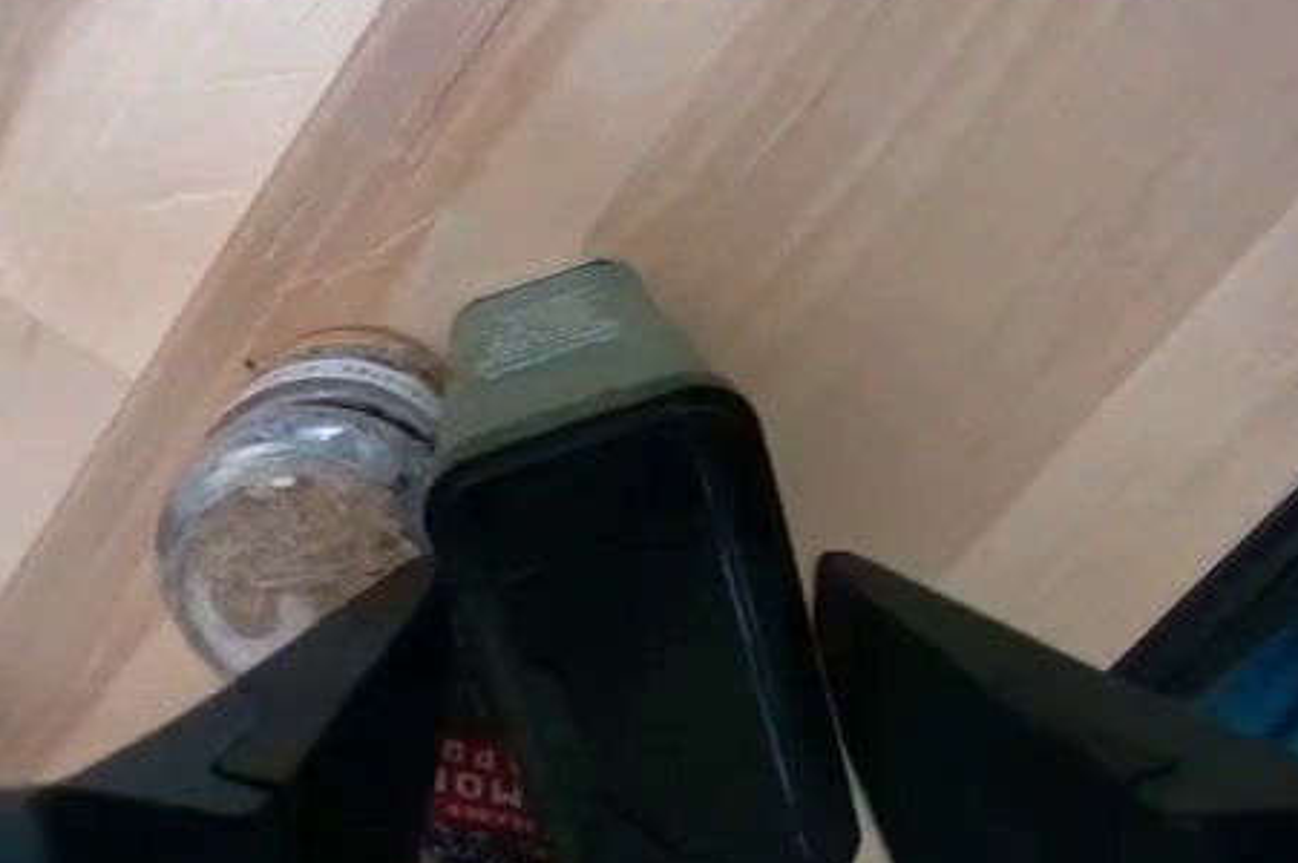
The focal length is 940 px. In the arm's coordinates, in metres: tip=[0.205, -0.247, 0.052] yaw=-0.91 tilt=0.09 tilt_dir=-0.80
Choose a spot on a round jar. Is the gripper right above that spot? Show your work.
Round jar: at (283, 519)
Going straight down, the gripper lands at: (621, 599)
Gap right in the picture ≈ -0.039 m
Gap up in the picture ≈ 0.009 m
Picture right, in the arm's axes = (cos(yaw), sin(yaw)) = (cos(-0.91), sin(-0.91)) = (0.614, -0.790)
Picture up, in the arm's axes = (-sin(yaw), cos(yaw)) = (0.790, 0.614)
Move = gap right * picture right + gap up * picture up = -0.039 * (0.614, -0.790) + 0.009 * (0.790, 0.614) = (-0.017, 0.036) m
Target = tip + move = (0.205, -0.247) + (-0.017, 0.036) = (0.188, -0.211) m
Distance to move = sqrt((-0.017)^2 + 0.036^2) = 0.040 m
Lined up (within 0.02 m)? 0.040 >= 0.02, so no
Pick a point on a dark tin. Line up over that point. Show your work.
Dark tin: at (628, 634)
Going straight down, the gripper lands at: (621, 599)
Gap right in the picture ≈ -0.003 m
Gap up in the picture ≈ 0.009 m (measured in the arm's xy plane; from this camera angle, the point appears below the landing spot)
Picture right, in the arm's axes = (cos(yaw), sin(yaw)) = (cos(-0.91), sin(-0.91)) = (0.614, -0.790)
Picture up, in the arm's axes = (-sin(yaw), cos(yaw)) = (0.790, 0.614)
Move = gap right * picture right + gap up * picture up = -0.003 * (0.614, -0.790) + 0.009 * (0.790, 0.614) = (0.005, 0.008) m
Target = tip + move = (0.205, -0.247) + (0.005, 0.008) = (0.210, -0.239) m
Distance to move = sqrt(0.005^2 + 0.008^2) = 0.009 m
Lined up before moving (within 0.02 m)? 0.009 < 0.02, so yes
